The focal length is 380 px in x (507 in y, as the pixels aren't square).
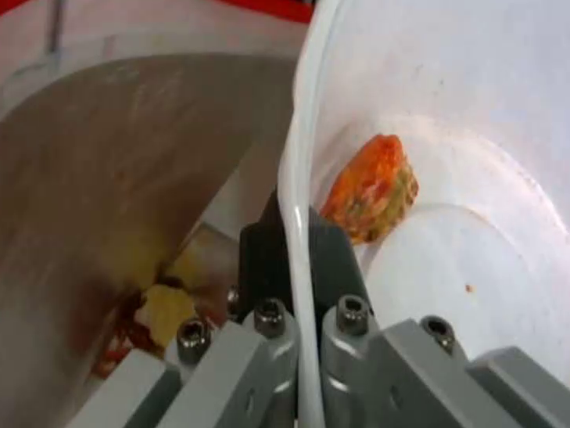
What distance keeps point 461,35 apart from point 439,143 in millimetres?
43

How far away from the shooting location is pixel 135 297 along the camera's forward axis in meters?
0.357

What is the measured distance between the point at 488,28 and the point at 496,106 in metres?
0.034

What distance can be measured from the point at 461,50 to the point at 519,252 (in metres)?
0.086

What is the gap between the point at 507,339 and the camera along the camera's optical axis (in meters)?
0.197

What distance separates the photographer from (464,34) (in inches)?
7.49

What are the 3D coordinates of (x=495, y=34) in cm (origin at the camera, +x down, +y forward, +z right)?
(-6.5, 19.1, 10.1)

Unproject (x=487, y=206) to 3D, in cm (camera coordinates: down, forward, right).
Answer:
(-0.3, 21.4, 10.9)

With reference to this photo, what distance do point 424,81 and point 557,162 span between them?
0.249 ft

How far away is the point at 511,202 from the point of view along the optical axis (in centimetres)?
21.5

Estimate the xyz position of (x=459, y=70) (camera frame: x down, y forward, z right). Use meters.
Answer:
(-0.055, 0.200, 0.088)

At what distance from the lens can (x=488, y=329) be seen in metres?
0.197

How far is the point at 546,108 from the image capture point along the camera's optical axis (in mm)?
202

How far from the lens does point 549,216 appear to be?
213 mm

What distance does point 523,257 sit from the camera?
0.695ft

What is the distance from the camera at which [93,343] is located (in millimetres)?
332

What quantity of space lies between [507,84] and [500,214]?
0.051 meters
